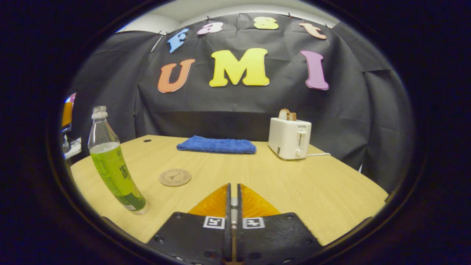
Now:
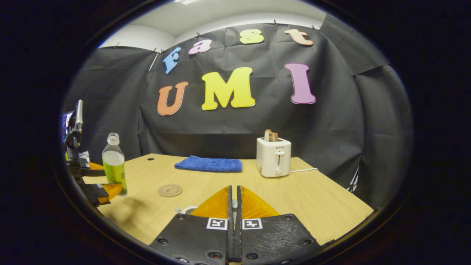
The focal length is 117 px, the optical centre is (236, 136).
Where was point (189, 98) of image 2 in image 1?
[195, 75]
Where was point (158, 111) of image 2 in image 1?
[159, 88]
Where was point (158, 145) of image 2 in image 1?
[156, 126]
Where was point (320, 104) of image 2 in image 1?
[331, 93]
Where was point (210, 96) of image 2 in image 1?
[220, 73]
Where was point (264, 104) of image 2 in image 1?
[279, 84]
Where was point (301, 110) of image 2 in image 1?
[315, 96]
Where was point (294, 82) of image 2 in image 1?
[309, 68]
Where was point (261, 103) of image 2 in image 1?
[275, 83]
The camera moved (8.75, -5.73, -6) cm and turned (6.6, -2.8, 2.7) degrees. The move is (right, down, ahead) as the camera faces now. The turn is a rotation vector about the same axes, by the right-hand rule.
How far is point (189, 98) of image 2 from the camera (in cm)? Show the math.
In image 1: (195, 75)
Lens distortion: too large to triangulate
Estimated depth ~ 75.3 cm
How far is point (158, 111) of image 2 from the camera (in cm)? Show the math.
In image 1: (159, 88)
Lens distortion: too large to triangulate
Estimated depth ~ 81.1 cm
